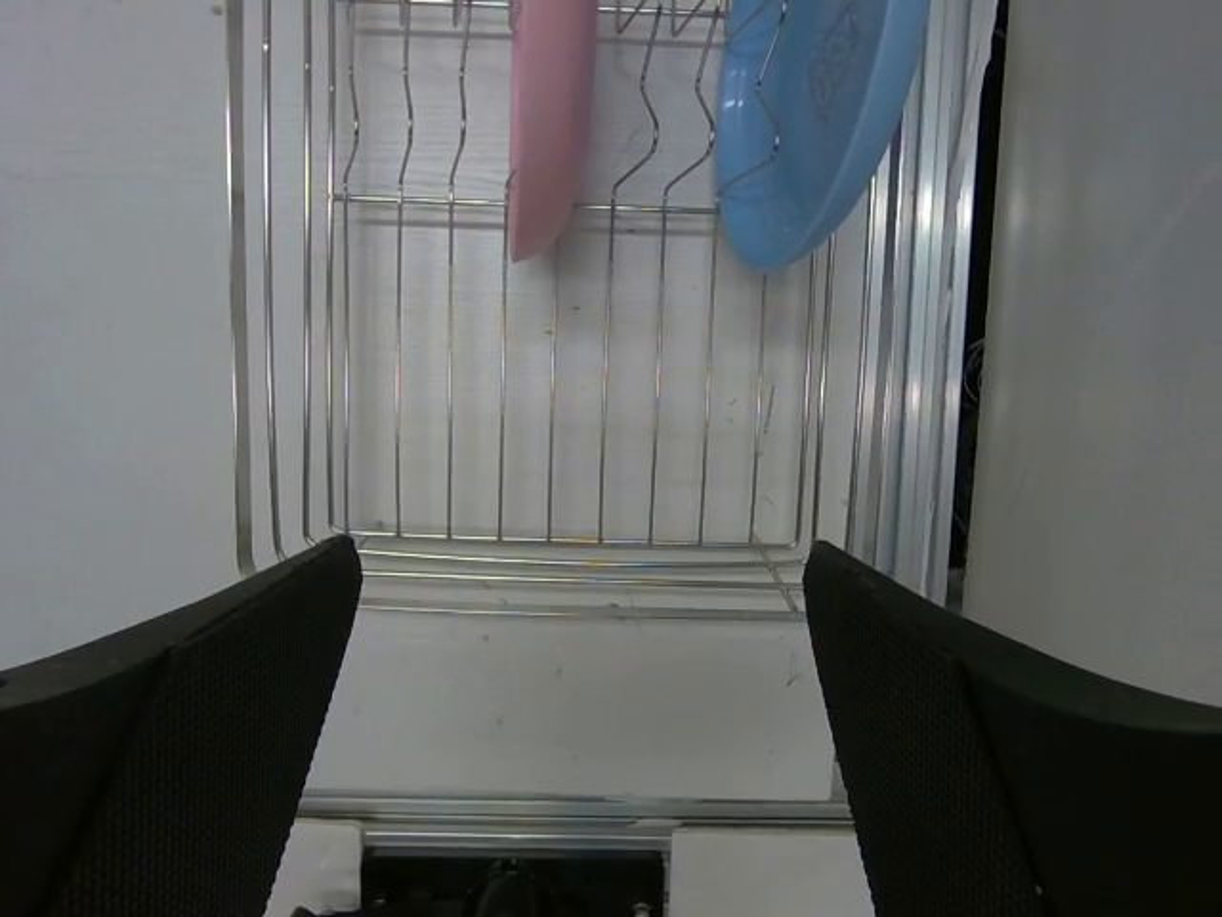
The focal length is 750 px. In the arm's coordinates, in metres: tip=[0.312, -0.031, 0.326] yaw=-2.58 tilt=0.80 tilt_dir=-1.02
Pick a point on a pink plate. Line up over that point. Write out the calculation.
Pink plate: pixel (550, 115)
Where the gripper would land: (595, 449)
Gap right in the picture ≈ -0.015 m
Gap up in the picture ≈ 0.132 m
Picture right, in the arm's axes = (cos(yaw), sin(yaw)) = (cos(-2.58), sin(-2.58)) = (-0.846, -0.533)
Picture up, in the arm's axes = (-sin(yaw), cos(yaw)) = (0.533, -0.846)
Move = gap right · picture right + gap up · picture up = -0.015 · (-0.846, -0.533) + 0.132 · (0.533, -0.846) = (0.083, -0.104) m
Target = tip + move = (0.312, -0.031) + (0.083, -0.104) = (0.395, -0.135) m
Distance to move = √(0.083² + (-0.104)²) = 0.133 m
Lined up already (within 0.02 m)? 0.133 ≥ 0.02, so no
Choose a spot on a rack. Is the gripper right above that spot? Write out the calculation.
Rack: pixel (245, 344)
Where the gripper would land: (595, 449)
Gap right in the picture ≈ -0.214 m
Gap up in the picture ≈ 0.062 m
Picture right, in the arm's axes = (cos(yaw), sin(yaw)) = (cos(-2.58), sin(-2.58)) = (-0.846, -0.533)
Picture up, in the arm's axes = (-sin(yaw), cos(yaw)) = (0.533, -0.846)
Move = gap right · picture right + gap up · picture up = -0.214 · (-0.846, -0.533) + 0.062 · (0.533, -0.846) = (0.214, 0.062) m
Target = tip + move = (0.312, -0.031) + (0.214, 0.062) = (0.526, 0.031) m
Distance to move = √(0.214² + 0.062²) = 0.223 m
Lined up (within 0.02 m)? 0.223 ≥ 0.02, so no
